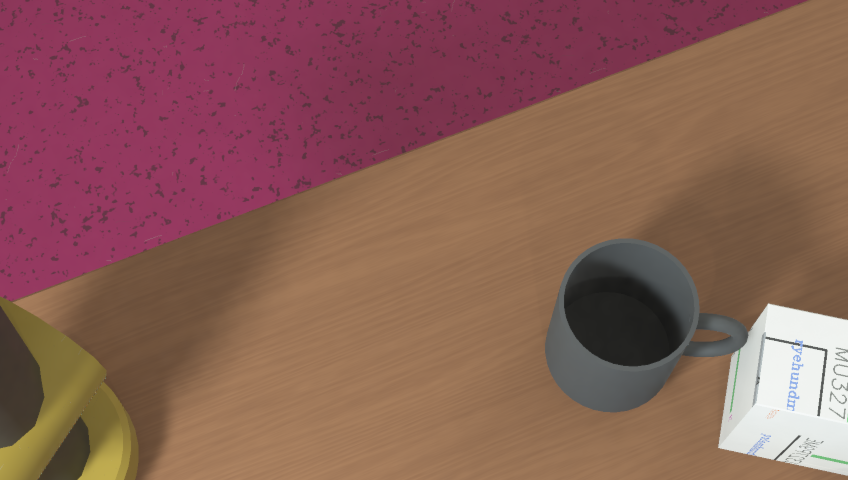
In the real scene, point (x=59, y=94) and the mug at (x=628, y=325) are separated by 1.178m, point to point.
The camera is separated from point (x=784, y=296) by 0.951m.
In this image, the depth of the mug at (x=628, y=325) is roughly 0.938m.
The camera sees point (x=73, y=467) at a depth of 0.847m.
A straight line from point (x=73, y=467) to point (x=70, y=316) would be 0.128m long.
